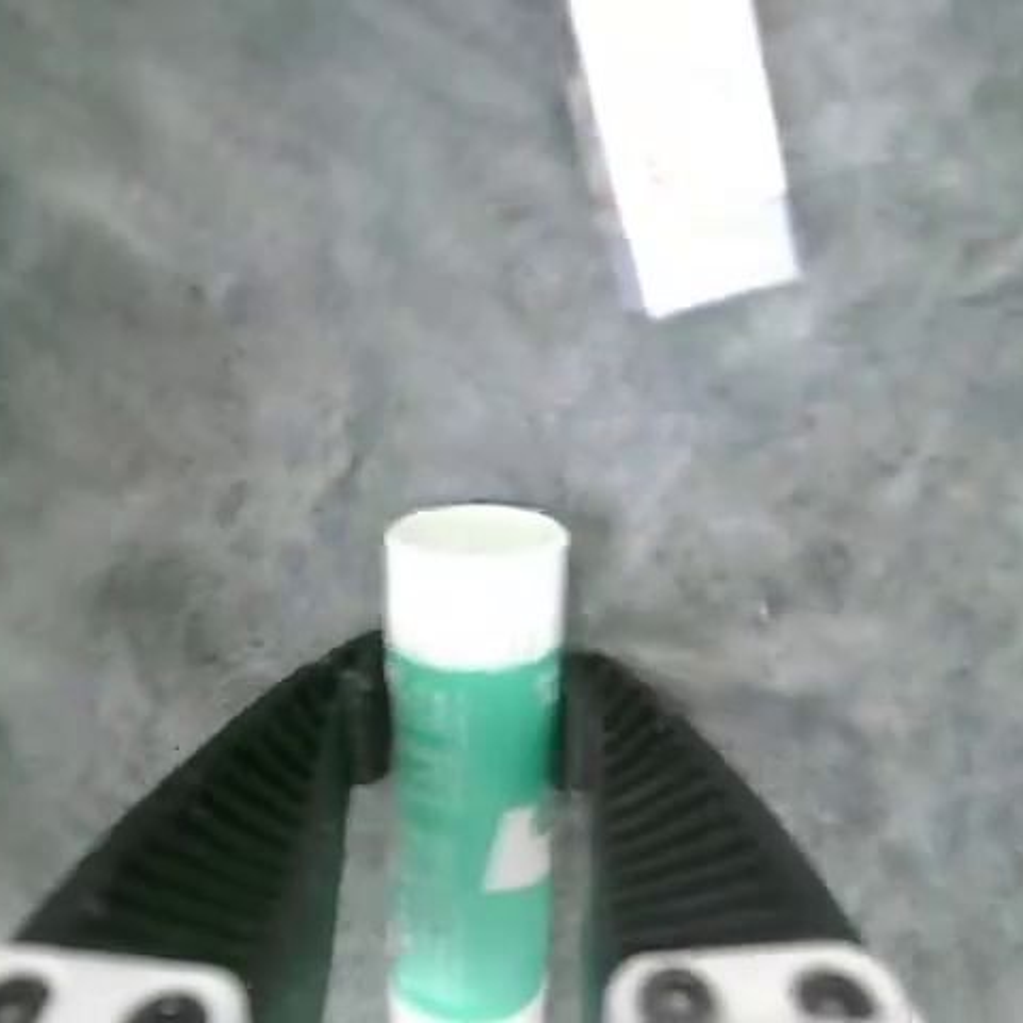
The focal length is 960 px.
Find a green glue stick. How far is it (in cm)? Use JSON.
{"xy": [476, 563], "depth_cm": 10.6}
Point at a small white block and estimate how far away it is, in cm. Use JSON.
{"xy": [683, 150], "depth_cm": 10.5}
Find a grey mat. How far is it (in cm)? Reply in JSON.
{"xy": [62, 320], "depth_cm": 10.8}
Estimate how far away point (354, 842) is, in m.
0.128
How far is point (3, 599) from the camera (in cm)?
11.7
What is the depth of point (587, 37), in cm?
10.1
